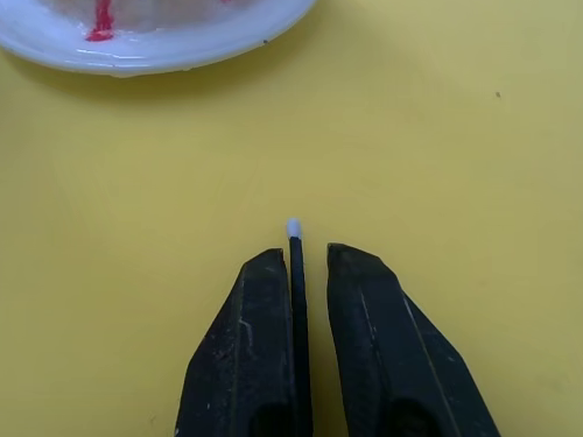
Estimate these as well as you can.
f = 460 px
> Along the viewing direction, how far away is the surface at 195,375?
6.5 cm.
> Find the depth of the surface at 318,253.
10.2 cm.
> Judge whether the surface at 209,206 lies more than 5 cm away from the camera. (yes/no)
Yes.
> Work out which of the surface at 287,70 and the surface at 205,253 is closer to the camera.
The surface at 205,253.
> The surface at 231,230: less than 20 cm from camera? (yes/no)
Yes.
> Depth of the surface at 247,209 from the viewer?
10.9 cm.
